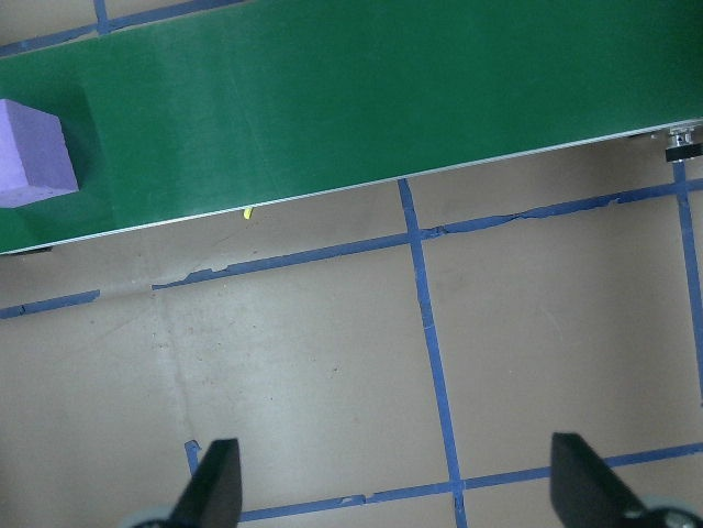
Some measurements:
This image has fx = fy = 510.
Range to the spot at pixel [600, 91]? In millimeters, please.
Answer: around 380 mm
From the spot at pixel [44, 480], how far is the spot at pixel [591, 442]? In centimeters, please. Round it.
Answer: around 54 cm
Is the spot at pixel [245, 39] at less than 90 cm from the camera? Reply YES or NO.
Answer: YES
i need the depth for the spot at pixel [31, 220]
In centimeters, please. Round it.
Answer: around 41 cm
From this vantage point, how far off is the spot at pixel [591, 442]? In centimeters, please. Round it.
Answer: around 48 cm
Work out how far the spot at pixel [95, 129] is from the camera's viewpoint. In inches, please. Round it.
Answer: around 16 in
